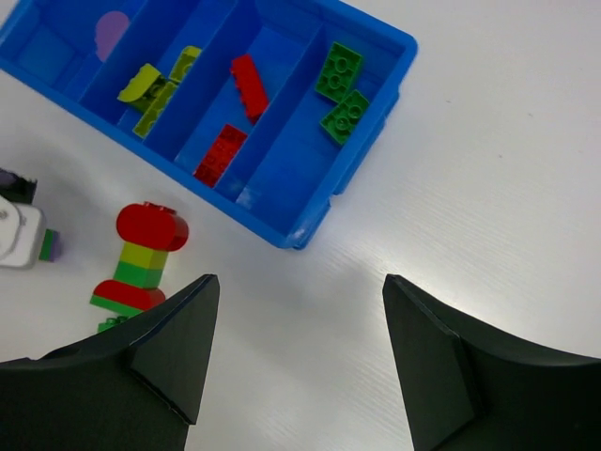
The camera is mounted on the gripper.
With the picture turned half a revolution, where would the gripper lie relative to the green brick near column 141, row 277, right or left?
Left.

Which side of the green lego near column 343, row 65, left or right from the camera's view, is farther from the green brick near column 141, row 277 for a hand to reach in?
Right.

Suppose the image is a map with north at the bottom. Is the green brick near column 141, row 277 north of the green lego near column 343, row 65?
Yes.

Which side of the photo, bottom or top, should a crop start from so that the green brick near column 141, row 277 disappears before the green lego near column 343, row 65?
Bottom.

